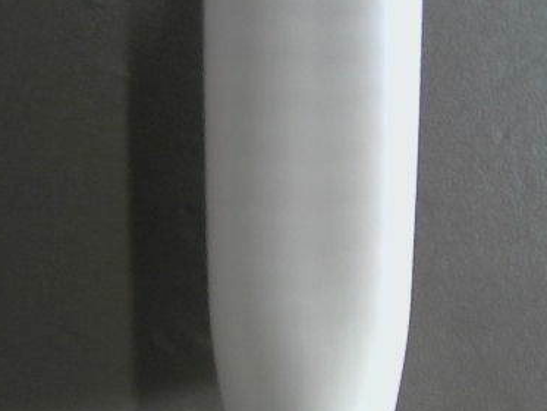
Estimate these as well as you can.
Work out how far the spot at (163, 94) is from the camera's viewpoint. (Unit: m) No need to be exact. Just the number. 0.18
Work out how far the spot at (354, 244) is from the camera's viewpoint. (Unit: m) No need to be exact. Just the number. 0.12
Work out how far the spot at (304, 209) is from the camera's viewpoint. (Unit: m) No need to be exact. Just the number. 0.12
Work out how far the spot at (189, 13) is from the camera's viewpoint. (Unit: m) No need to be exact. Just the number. 0.18
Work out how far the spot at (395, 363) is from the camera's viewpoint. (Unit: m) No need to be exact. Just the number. 0.12
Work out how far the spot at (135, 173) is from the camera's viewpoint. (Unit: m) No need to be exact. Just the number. 0.18
